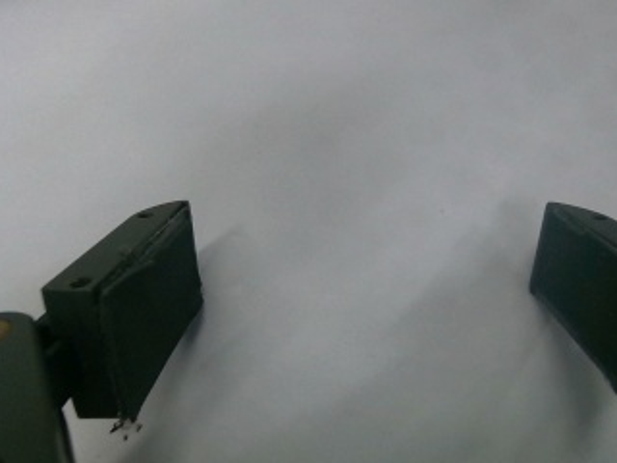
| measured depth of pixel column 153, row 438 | 9.3 cm |
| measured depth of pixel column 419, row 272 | 10.4 cm |
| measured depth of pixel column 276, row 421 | 9.3 cm |
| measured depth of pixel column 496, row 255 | 10.4 cm |
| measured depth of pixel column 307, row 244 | 10.9 cm |
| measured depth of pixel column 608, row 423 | 8.6 cm |
